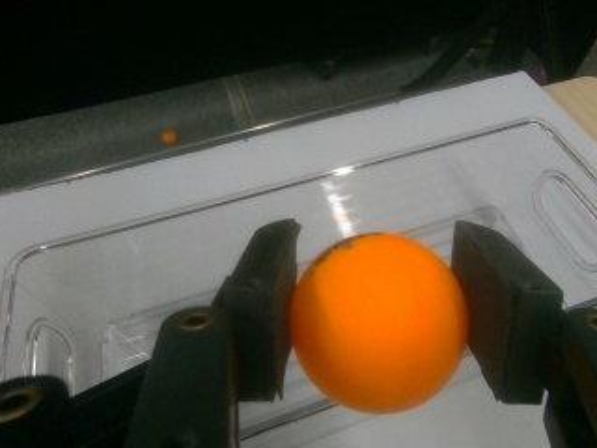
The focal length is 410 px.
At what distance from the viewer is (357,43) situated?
4.409 feet

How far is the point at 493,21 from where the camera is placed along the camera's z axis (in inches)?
45.31

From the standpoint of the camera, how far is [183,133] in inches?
48.97

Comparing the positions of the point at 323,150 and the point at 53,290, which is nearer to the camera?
the point at 53,290

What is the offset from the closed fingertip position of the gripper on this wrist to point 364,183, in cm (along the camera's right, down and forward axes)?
(2.6, -3.4, 16.3)

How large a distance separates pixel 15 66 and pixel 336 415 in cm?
129.7

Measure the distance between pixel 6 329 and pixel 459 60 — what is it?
140.1 cm

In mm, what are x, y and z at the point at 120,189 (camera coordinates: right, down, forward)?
(-122, -24, 292)

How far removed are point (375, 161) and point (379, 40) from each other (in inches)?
52.08

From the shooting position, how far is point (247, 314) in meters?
0.071

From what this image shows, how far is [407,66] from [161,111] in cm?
83.4

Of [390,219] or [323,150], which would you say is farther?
[323,150]

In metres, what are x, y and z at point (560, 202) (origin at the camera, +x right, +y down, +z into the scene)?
(0.175, -0.014, 0.255)

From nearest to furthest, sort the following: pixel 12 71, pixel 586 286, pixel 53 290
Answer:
pixel 53 290 → pixel 586 286 → pixel 12 71

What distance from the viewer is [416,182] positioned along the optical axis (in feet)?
0.890

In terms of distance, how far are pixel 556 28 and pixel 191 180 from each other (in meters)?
1.248

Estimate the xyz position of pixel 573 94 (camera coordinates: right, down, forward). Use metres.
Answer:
(0.253, -0.119, 0.348)

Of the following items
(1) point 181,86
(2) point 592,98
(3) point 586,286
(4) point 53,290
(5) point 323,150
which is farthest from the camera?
(1) point 181,86

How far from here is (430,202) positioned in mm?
261

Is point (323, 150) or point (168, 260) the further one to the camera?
point (323, 150)

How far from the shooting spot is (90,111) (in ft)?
4.313

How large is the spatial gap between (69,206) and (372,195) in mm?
202

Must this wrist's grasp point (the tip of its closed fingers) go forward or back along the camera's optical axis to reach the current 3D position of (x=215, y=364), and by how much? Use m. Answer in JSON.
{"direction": "back", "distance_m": 0.053}

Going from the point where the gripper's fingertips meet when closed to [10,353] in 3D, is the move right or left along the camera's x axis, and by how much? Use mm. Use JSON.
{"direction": "left", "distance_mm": 124}

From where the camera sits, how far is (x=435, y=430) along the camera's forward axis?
0.618ft

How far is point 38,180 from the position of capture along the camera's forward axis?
1.179 m

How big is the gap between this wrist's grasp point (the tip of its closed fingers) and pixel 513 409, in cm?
14.5
